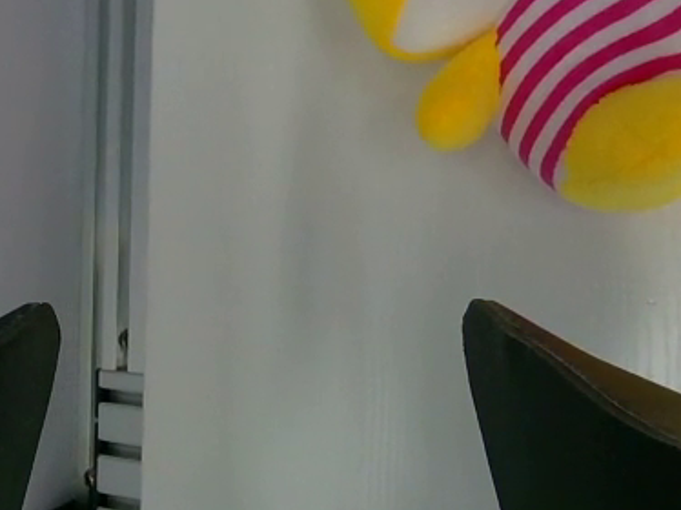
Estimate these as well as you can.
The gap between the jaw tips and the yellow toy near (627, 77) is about 15 cm.
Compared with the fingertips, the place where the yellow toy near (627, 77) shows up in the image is higher.
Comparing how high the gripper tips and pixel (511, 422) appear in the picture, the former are higher.
